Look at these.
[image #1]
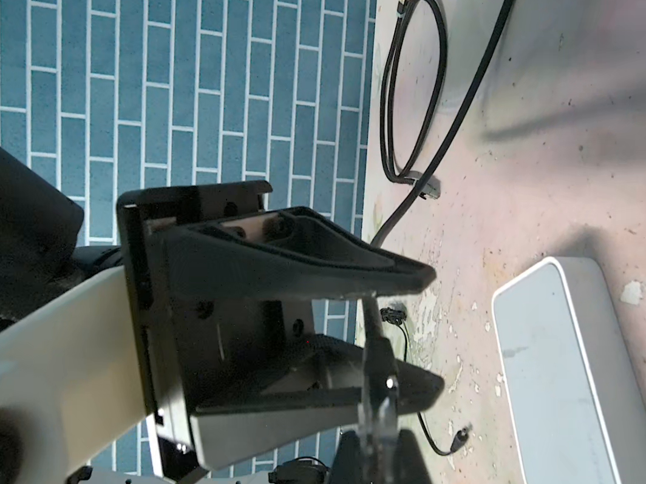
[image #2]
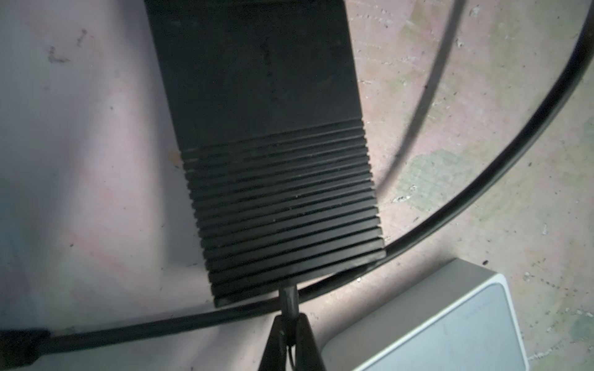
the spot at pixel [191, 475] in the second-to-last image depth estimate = 12.4cm
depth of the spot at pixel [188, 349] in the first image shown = 12.3cm
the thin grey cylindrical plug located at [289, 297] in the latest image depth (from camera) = 8.4cm
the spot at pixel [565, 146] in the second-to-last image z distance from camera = 21.1cm
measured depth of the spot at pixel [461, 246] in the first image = 33.5cm
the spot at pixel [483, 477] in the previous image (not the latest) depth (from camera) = 29.5cm
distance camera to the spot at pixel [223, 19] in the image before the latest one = 71.2cm
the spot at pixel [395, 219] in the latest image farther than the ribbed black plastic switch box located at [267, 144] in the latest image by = 4.1cm
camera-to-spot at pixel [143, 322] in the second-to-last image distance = 12.2cm
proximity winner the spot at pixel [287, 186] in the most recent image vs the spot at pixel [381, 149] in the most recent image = the spot at pixel [287, 186] in the most recent image
